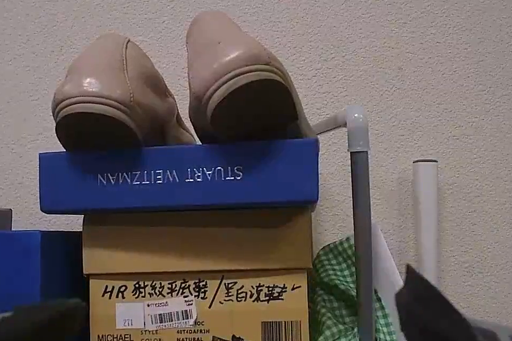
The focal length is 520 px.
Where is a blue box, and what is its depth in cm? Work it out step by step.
Location: (241, 172)
Opposite edges: (39, 183), (318, 171)
Size in pixels = √((318 − 39)² + (183 − 171)²) = 279 px
Physical size ≈ 16.6 cm
Depth = focal length × physical size ÷ size in pixels = 520 × 16.6 ÷ 279 = 30.9 cm
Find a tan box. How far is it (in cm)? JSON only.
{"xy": [189, 319], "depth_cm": 32.4}
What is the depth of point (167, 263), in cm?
32.3
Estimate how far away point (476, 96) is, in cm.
66.9
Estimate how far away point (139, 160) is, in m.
0.30
